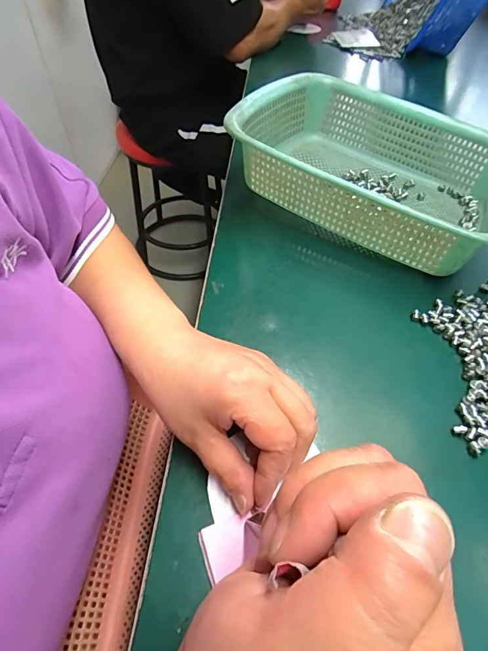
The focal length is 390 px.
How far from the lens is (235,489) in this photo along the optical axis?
0.227 meters

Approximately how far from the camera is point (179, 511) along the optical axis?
0.777ft

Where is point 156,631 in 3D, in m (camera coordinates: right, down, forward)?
(-0.043, 0.150, 0.205)

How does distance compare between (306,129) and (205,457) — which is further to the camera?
(306,129)

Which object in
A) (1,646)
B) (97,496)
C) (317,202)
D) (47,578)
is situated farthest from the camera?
(317,202)

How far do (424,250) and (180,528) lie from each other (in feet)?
0.968

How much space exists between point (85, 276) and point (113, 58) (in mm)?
861

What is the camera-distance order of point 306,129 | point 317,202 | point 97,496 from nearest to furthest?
point 97,496, point 317,202, point 306,129

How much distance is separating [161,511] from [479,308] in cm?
30.6

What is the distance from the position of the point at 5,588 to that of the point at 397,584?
17.8 centimetres

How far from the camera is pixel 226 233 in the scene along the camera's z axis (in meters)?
0.404

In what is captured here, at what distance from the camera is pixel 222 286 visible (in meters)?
0.351

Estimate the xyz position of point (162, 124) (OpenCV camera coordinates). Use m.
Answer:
(-0.203, -0.504, 0.956)

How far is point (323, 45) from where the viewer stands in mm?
890

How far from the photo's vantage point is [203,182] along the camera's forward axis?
3.788 ft

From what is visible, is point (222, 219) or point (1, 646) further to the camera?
point (222, 219)

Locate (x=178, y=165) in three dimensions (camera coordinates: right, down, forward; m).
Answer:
(-0.179, -0.443, 1.054)

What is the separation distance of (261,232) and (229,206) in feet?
0.186

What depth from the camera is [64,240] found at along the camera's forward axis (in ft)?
0.909

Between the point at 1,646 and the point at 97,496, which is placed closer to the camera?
the point at 1,646

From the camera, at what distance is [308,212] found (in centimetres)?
39.0

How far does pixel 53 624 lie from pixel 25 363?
0.127 metres

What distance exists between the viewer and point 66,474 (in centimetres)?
21.1
